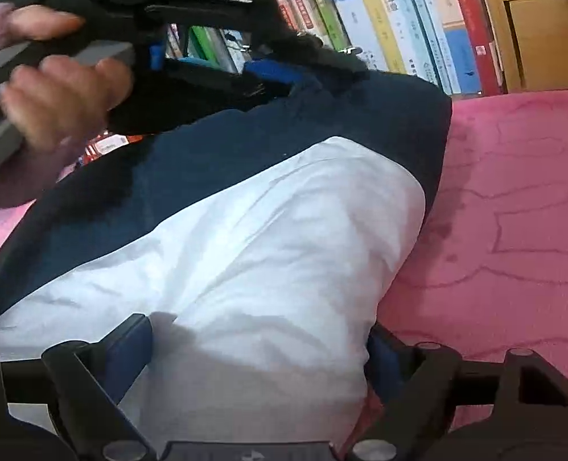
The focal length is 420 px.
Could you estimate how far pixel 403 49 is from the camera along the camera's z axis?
332 mm

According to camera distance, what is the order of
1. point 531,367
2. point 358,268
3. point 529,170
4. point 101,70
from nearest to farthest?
point 531,367, point 358,268, point 101,70, point 529,170

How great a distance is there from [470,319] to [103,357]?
130 millimetres

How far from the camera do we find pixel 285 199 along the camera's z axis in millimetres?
148

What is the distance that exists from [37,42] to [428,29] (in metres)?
0.289

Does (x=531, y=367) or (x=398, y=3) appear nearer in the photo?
(x=531, y=367)

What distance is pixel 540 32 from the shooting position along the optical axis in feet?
0.762

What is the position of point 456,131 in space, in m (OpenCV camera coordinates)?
(0.119, -0.067, 0.269)

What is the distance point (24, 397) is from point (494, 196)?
216 millimetres

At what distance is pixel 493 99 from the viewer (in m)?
0.274

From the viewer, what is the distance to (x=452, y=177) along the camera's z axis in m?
0.231

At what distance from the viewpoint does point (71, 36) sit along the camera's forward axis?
16.4 cm

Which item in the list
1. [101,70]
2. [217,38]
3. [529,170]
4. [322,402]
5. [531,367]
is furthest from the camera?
[217,38]

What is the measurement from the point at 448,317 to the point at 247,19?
6.37 inches

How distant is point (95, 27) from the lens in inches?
6.78

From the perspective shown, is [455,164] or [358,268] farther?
[455,164]

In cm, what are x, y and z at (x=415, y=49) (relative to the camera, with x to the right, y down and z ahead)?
(11.4, -15.2, 32.6)

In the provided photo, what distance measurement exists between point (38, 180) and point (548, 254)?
0.221 meters

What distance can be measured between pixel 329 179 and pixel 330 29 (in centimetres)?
25.2

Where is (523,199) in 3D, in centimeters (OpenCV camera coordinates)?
(12.2, -1.5, 19.1)

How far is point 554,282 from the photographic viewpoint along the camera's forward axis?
0.479ft

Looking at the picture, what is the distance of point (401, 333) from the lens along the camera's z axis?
0.526 ft

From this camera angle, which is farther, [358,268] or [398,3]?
[398,3]
